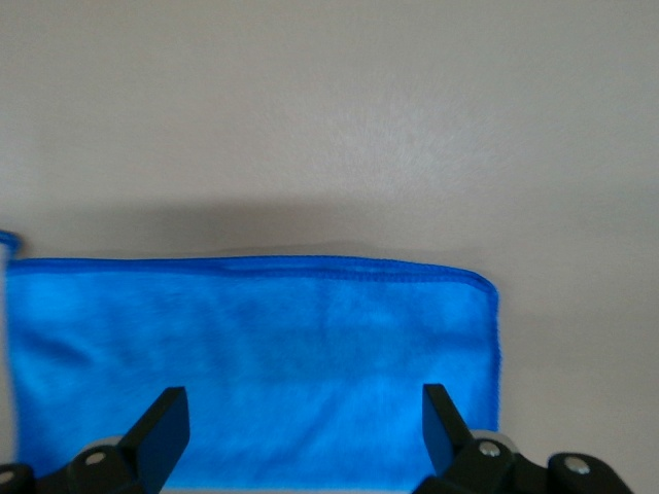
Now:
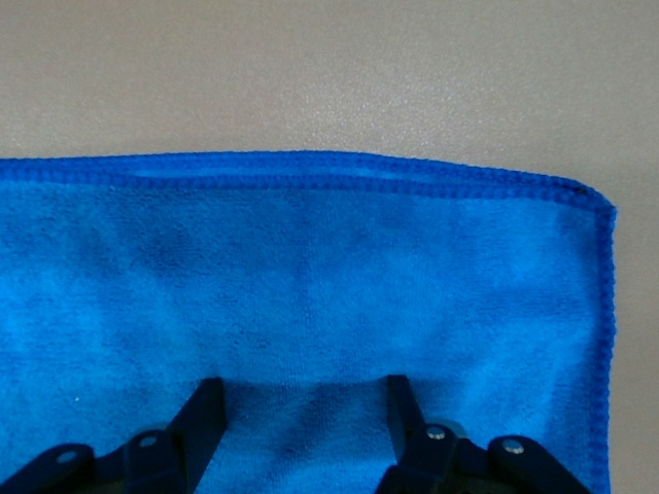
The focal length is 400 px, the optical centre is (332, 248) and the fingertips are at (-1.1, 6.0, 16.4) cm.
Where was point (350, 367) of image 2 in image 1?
[351, 379]
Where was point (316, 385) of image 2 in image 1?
[331, 389]
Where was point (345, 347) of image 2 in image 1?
[348, 367]
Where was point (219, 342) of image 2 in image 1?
[273, 364]
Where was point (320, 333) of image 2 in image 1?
[333, 359]
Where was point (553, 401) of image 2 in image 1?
[471, 399]
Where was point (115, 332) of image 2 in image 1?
[213, 358]
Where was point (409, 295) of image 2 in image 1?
[384, 338]
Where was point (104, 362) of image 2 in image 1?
[205, 376]
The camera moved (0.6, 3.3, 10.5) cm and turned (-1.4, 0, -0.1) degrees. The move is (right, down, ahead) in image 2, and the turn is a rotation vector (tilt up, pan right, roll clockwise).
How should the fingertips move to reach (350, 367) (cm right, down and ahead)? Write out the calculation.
Match in image 1: (351, 379)
Lens distortion: small
With the camera's turn undone = (351, 379) rotated by (1.4, 0, 0.1) degrees = (351, 368)
Shift in x = 351 − 350 = 1 px, too small to triangulate
Estimated depth ≈ 14.9 cm
Right of the camera = (x − centre x) × depth / focal length = (350 − 332) × 14.9 / 400 = 0.7 cm
Down from the camera = (y − centre y) × depth / focal length = (367 − 248) × 14.9 / 400 = 4.4 cm
From the fingertips = (right, down, depth) − fingertips = (0.7, 4.4, 14.9) − (-1.1, 6.0, 16.4) = (1.8, -1.6, -1.5) cm
Would closing now pinch that exact spot? maybe
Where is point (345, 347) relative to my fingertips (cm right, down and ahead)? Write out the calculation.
Match in image 1: (348, 367)
Lens distortion: small, but there's too little parallax to triangulate reliably
Estimated depth ≈ 14.8 cm
Right of the camera = (x − centre x) × depth / focal length = (345 − 332) × 14.8 / 400 = 0.5 cm
Down from the camera = (y − centre y) × depth / focal length = (347 − 248) × 14.8 / 400 = 3.7 cm
From the fingertips = (right, down, depth) − fingertips = (0.5, 3.7, 14.8) − (-1.1, 6.0, 16.4) = (1.6, -2.3, -1.6) cm
Would closing now pinch that exact spot? no
